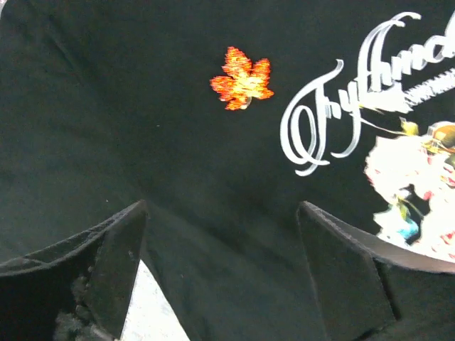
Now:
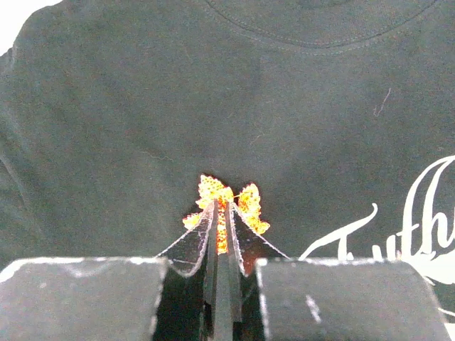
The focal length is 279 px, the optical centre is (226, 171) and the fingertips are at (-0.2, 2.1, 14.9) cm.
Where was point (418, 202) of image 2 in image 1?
[369, 55]
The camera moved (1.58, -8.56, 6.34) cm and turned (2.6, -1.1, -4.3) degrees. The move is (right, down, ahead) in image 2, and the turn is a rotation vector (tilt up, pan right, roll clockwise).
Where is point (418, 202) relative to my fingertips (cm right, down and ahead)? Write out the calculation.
Same point in image 1: (369, 55)
Lens distortion: small
Without the rotation = (369, 55) rotated by (-2.6, 1.1, 4.3) degrees = (381, 80)
Disparity in y = 80 − 202 = -122 px
Pixels from centre = 80 − 171 = -91 px
Depth = (focal length × move down − pixels from centre × move ahead) / disparity = (279 × (-8.56) − (-91) × 6.34) / (-122) = (-2388.24 − (-576.94)) / (-122) = -1811.3 / (-122) = 14.8 cm
Right of the camera = (x − centre x) × depth / focal length = (418 − 226) × 14.8 / 279 = 10.2 cm
Down from the camera = (y − centre y) × depth / focal length = (202 − 171) × 14.8 / 279 = 1.6 cm
Offset = (right, down, depth) − fingertips = (10.2, 1.6, 14.8) − (-0.2, 2.1, 14.9) = (10.4, -0.5, -0.1) cm
Would closing now pinch that exact spot? no
